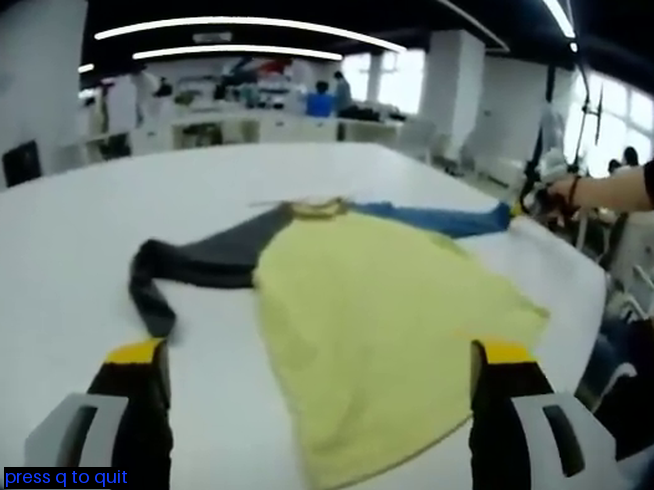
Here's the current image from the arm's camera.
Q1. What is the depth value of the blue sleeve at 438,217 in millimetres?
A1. 530 millimeters.

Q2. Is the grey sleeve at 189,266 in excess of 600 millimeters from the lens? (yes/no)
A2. No.

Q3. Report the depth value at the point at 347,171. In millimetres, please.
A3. 768 millimeters.

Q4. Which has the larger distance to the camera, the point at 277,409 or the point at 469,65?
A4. The point at 469,65.

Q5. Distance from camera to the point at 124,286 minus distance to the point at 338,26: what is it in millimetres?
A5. -3859 millimeters.

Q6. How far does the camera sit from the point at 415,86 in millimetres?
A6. 4430 millimeters.

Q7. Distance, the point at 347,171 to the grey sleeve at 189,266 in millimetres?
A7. 581 millimeters.

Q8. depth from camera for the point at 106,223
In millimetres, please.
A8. 380 millimeters.

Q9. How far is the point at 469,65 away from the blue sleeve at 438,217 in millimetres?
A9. 4483 millimeters.

